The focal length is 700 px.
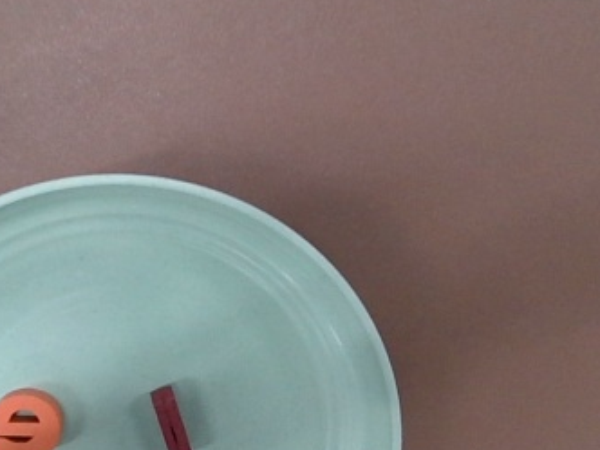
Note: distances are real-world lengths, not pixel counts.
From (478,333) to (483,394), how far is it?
2.6 cm

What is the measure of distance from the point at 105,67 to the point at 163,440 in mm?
134

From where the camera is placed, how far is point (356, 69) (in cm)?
26.0

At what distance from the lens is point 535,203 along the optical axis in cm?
28.2

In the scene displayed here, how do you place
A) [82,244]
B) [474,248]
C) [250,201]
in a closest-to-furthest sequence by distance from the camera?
[82,244]
[250,201]
[474,248]

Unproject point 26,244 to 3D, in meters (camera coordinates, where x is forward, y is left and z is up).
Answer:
(0.223, 0.090, -0.006)

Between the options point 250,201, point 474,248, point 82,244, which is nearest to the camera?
point 82,244

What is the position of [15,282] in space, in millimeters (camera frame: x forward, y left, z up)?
(227, 96, -19)

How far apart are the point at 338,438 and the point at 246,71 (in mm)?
136

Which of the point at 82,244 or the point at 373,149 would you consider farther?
the point at 373,149

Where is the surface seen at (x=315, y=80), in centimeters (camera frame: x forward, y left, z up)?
(25.6, -0.5, 5.0)

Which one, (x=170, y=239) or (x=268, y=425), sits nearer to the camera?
(x=170, y=239)

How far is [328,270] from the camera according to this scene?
23.6cm

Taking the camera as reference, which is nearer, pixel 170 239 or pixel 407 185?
pixel 170 239

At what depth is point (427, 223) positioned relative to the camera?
27.2 cm

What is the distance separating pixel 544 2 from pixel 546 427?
0.165 meters

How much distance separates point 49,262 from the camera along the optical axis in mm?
229

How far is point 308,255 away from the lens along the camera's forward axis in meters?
0.236

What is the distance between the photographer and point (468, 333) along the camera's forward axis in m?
0.281

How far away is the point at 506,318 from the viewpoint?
285 mm

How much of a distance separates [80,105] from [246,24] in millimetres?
63

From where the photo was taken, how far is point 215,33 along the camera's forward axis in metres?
0.246

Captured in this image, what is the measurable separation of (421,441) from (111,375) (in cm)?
12.8
